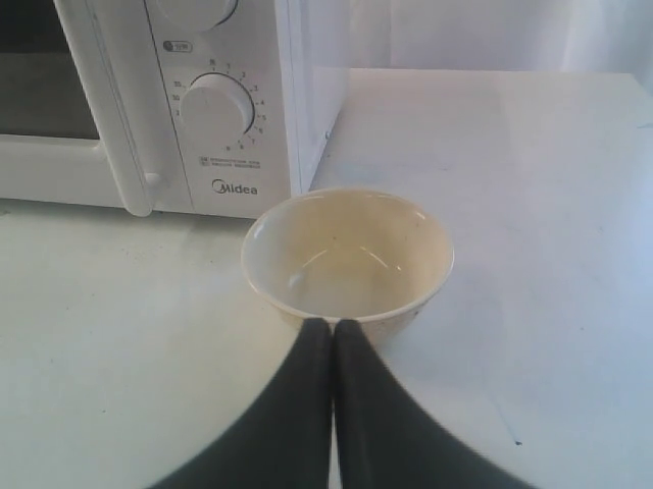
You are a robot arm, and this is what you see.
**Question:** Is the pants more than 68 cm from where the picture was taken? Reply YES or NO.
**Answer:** not in this picture

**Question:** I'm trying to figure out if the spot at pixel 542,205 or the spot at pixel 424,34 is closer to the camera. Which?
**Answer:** the spot at pixel 542,205

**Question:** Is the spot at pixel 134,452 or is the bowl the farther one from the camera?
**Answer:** the bowl

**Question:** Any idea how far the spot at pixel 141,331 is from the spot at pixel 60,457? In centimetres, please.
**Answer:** ~9.1 cm

